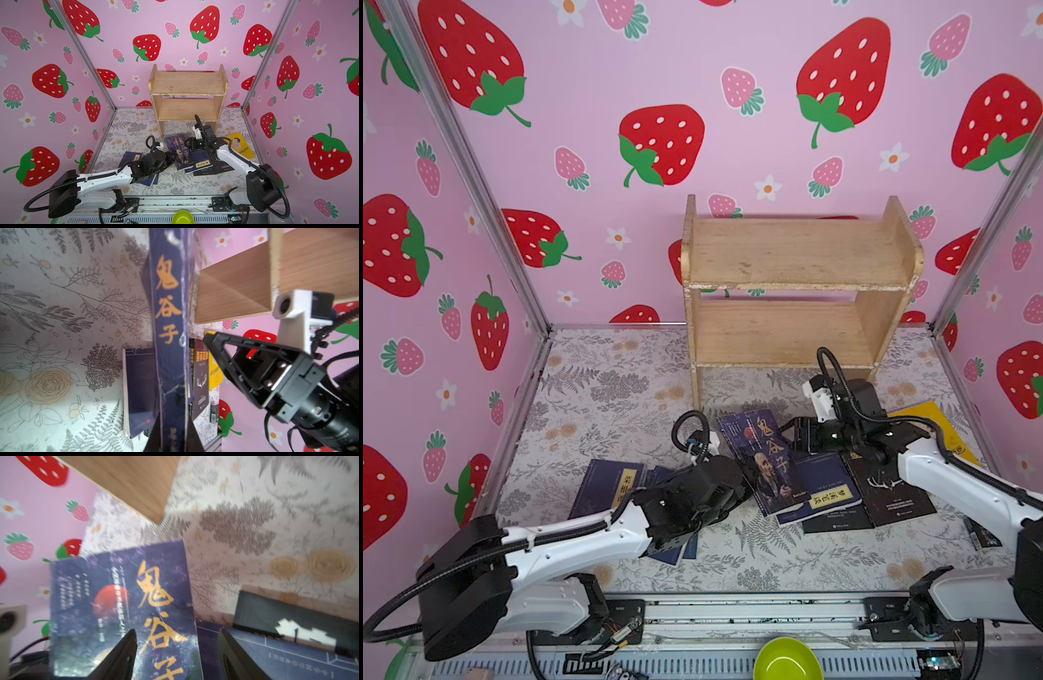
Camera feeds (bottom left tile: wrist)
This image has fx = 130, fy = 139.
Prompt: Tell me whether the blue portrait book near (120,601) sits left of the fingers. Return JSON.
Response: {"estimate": true}

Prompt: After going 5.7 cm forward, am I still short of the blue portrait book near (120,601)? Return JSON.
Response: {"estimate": false}

